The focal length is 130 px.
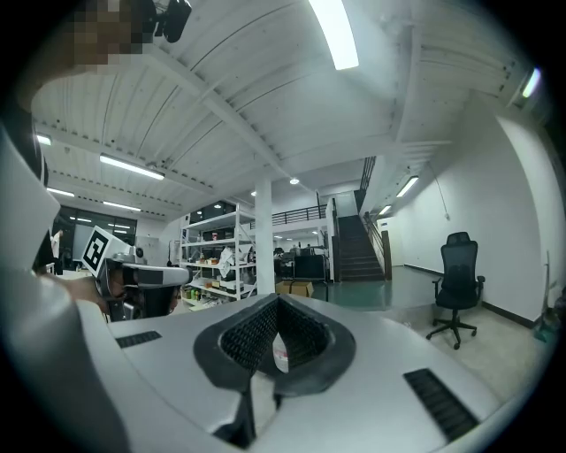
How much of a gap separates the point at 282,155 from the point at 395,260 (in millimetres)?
5530

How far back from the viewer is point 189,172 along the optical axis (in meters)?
2.37

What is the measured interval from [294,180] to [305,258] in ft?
17.05

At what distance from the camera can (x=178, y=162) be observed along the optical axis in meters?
2.00

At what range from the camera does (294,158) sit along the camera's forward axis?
2228 millimetres

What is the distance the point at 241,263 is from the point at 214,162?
1.91 m

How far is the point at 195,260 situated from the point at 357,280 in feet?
13.46

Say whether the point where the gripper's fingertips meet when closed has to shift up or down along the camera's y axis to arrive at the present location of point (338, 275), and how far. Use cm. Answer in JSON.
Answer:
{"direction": "down", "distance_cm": 121.1}

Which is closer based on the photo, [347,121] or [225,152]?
[347,121]

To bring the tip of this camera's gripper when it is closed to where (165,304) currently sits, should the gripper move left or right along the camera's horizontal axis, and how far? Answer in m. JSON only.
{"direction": "left", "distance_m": 0.178}

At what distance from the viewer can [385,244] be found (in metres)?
2.89

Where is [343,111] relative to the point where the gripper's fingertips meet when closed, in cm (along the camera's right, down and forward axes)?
(82.5, -156.3, 117.3)

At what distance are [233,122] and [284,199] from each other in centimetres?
776.3

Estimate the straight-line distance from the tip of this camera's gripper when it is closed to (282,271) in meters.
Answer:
4.49

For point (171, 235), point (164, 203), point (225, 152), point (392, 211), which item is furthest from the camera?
point (171, 235)

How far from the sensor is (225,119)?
4.105 ft

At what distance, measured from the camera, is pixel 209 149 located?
1.86m

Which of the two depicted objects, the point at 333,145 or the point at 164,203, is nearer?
the point at 333,145

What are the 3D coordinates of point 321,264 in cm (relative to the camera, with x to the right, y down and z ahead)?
(105.4, 88.2, 321.9)

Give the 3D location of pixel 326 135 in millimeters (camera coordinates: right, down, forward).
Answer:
(723, -1429, 1740)

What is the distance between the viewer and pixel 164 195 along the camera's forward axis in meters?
3.14

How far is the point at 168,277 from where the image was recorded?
14.9 cm

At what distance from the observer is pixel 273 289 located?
7.421 feet

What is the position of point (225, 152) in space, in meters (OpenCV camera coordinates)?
(-0.916, -1.309, 2.015)

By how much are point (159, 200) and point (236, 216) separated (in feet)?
11.63

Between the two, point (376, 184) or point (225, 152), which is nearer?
point (225, 152)

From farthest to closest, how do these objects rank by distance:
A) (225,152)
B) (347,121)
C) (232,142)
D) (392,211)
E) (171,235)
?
(171,235) > (392,211) > (225,152) > (232,142) > (347,121)
